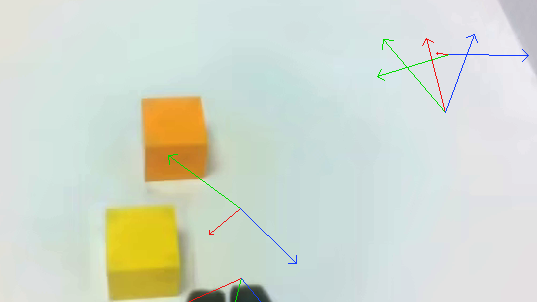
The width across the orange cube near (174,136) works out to 4.1 centimeters.
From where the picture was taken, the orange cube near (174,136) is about 41.0 centimeters away.
